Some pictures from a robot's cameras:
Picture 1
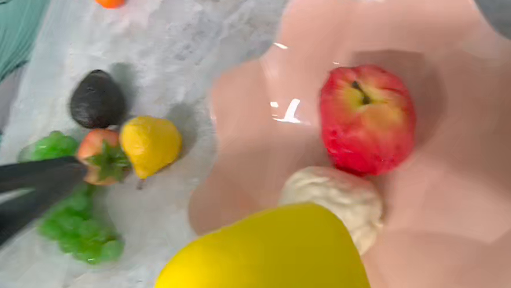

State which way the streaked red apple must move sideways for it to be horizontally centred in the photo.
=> left
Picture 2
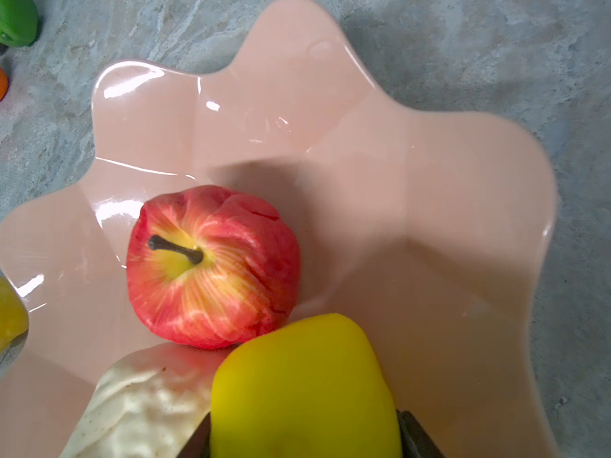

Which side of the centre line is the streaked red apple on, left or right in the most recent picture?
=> left
